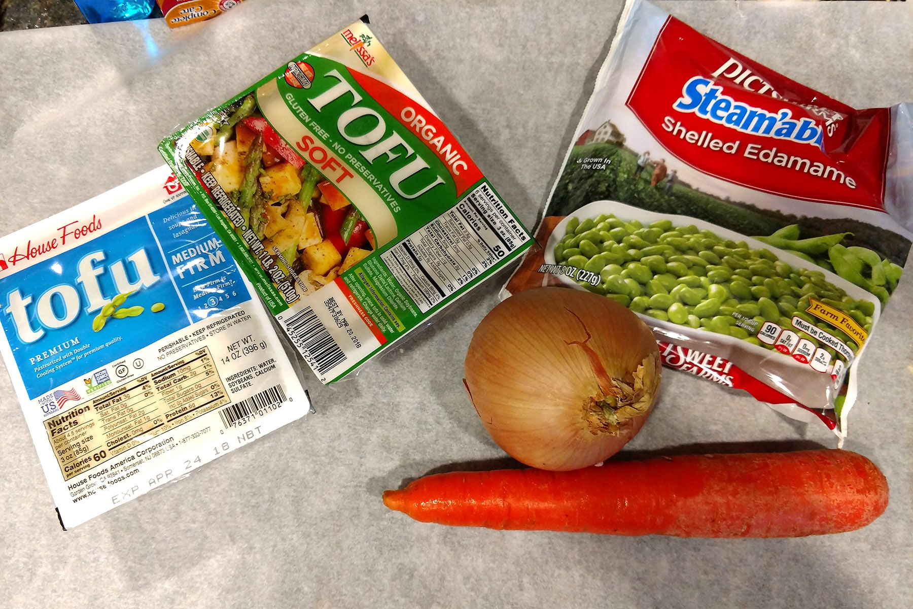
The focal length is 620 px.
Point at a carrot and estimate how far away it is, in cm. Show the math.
Pixel: (661, 497)
Opposite edges: (383, 500), (884, 493)
Apparent span = √((884 - 383)² + (500 - 493)²) = 501 px
True span ≈ 25.4 cm
Depth = focal length × true span / apparent span = 620 × 25.4 / 501 = 31.4 cm
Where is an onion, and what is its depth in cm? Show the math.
Pixel: (561, 377)
Opposite edges: (465, 368), (658, 384)
Apparent span = √((658 - 465)² + (384 - 368)²) = 194 px
True span ≈ 8.0 cm
Depth = focal length × true span / apparent span = 620 × 8.0 / 194 = 25.6 cm
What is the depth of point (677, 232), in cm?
29.8
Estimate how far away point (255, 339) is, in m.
0.312
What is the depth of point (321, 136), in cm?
30.2
